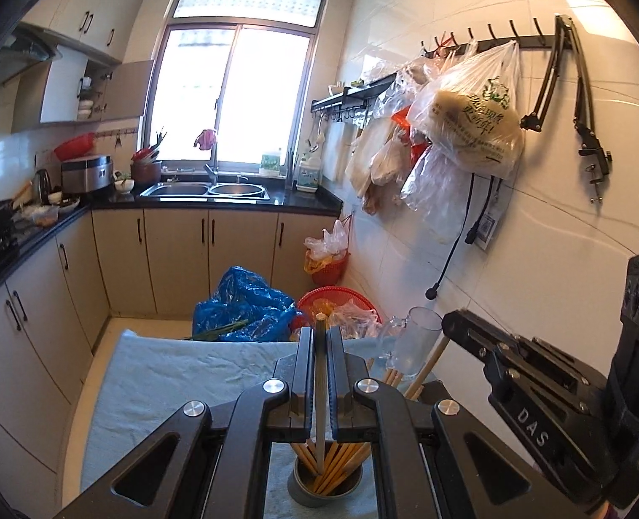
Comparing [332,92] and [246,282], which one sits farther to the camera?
[332,92]

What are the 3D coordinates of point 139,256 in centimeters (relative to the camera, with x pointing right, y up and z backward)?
(-100.1, 2.7, -119.5)

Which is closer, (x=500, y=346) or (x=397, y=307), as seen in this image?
(x=500, y=346)

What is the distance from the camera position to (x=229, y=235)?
131.1cm

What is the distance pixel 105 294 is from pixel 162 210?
0.72 m

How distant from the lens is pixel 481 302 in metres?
0.56

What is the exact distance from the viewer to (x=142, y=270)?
4.043ft

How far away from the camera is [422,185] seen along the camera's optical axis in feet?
1.92

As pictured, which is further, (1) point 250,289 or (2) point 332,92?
(2) point 332,92

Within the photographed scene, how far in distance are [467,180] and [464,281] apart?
26.6 cm

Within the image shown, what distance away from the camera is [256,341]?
2.178 ft

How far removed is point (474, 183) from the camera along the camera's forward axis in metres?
0.57

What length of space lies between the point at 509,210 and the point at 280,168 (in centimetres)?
157.4

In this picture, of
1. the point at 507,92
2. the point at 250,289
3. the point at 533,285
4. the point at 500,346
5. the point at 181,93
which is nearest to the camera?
the point at 500,346

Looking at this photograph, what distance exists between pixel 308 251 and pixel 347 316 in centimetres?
44.6

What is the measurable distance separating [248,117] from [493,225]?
170.3cm

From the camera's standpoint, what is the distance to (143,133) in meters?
1.38

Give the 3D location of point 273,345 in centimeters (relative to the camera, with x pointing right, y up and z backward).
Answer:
(-10.1, -18.6, -53.6)

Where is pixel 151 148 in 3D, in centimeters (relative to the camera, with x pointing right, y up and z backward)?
(-104.6, 70.1, -126.4)

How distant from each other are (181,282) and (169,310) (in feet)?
0.77

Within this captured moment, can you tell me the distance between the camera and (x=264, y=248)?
55.04 inches

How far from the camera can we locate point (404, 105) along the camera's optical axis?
0.66 metres

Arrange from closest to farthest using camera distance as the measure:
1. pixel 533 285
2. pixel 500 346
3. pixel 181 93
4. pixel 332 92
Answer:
pixel 500 346 → pixel 533 285 → pixel 332 92 → pixel 181 93
